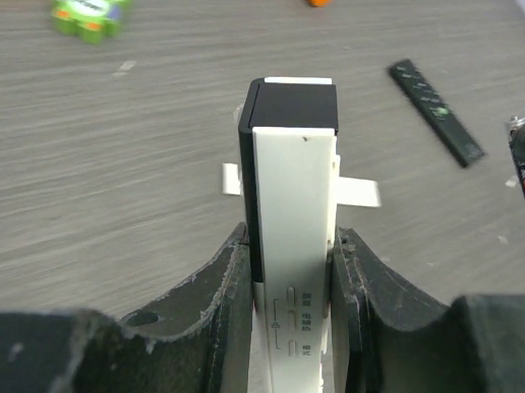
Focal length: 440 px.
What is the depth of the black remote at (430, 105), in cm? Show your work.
Physical size ≈ 14.9 cm
Edges: (397, 62), (474, 161)
Apparent size = sqrt((474 - 397)^2 + (161 - 62)^2) = 125 px
Depth = focal length * physical size / apparent size = 440 * 14.9 / 125 = 52.4 cm
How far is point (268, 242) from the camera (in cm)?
11.5
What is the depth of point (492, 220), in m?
0.49
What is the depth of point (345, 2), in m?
0.56
